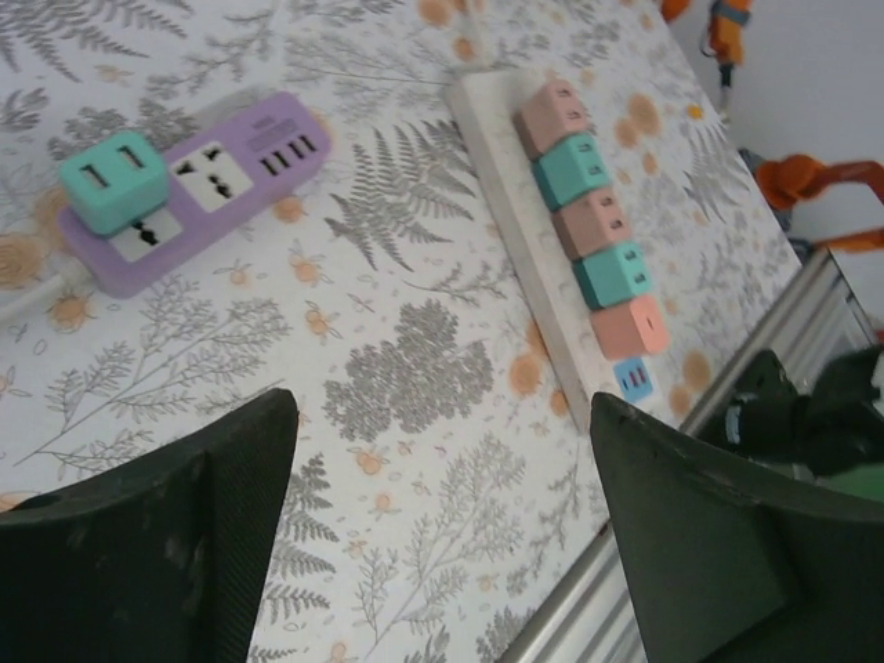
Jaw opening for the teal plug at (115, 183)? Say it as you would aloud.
Five centimetres.
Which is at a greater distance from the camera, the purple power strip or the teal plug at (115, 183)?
The purple power strip.
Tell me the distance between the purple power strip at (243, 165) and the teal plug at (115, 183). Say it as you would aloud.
Nine centimetres.
